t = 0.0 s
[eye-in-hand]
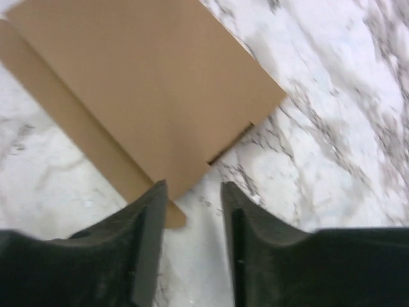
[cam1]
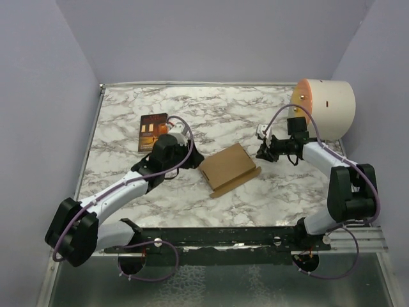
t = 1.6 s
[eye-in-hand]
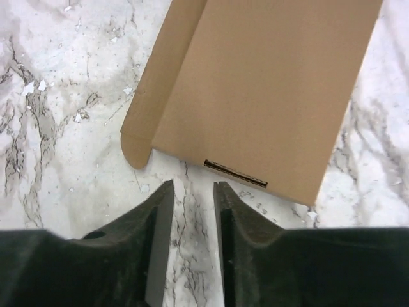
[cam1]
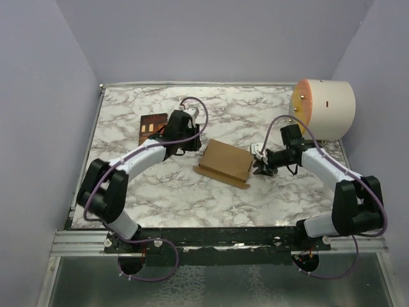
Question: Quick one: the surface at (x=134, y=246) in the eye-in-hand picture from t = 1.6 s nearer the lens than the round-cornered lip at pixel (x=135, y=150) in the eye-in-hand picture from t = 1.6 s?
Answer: Yes

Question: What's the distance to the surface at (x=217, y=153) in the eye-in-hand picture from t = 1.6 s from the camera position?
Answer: Approximately 182 mm

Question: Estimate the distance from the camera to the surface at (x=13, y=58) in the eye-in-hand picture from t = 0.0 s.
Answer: Approximately 224 mm

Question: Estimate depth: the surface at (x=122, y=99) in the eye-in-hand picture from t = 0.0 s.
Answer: Approximately 197 mm

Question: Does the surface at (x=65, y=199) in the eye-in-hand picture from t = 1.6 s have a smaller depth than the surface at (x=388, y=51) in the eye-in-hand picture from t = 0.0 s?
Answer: Yes

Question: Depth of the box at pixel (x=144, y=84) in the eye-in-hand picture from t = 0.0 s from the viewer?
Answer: Approximately 200 mm

